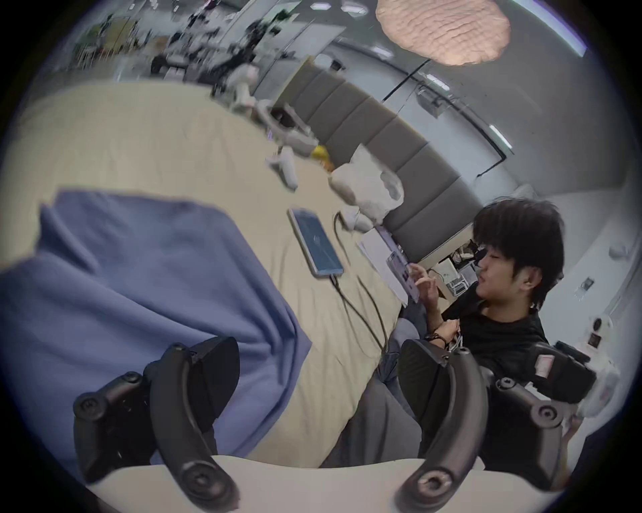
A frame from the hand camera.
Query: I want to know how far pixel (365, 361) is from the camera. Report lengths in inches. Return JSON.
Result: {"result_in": 10.1}
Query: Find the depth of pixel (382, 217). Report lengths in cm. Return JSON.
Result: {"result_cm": 63.4}
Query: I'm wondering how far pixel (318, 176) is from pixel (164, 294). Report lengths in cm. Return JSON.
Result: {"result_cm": 54.8}
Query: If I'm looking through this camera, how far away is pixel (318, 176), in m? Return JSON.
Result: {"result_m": 0.575}
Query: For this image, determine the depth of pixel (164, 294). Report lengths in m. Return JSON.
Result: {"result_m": 0.132}
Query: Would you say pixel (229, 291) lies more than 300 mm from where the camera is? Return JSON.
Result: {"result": false}
